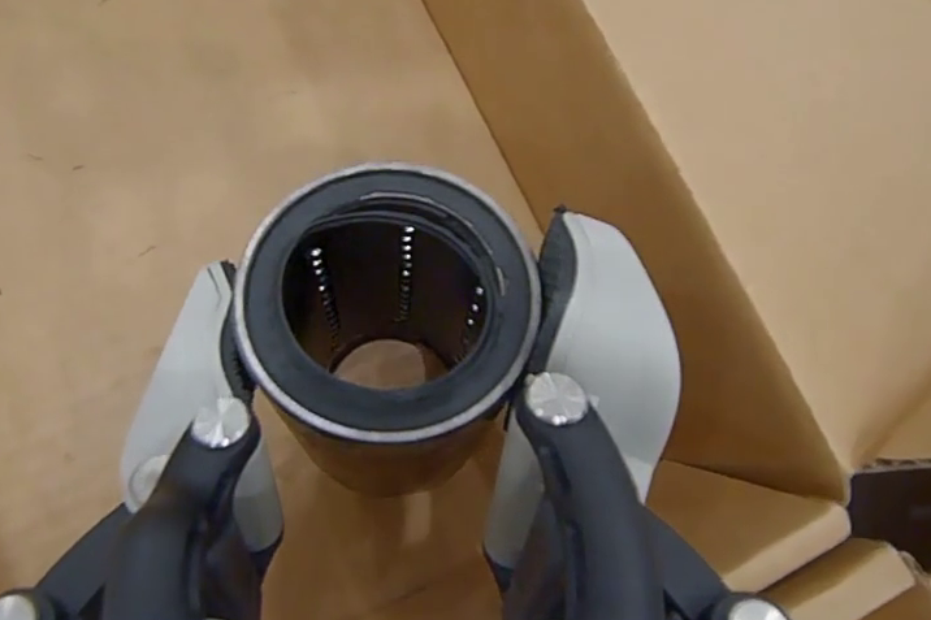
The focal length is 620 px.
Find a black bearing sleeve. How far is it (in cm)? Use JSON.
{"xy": [394, 415], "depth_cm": 9.8}
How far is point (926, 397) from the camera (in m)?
0.122
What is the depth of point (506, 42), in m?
0.163
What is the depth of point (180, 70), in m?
0.193
